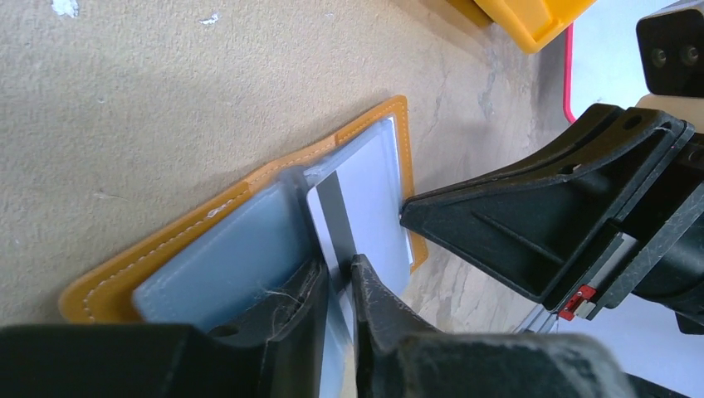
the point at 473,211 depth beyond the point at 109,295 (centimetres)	8
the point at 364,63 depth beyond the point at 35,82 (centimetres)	9
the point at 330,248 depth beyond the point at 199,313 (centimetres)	3
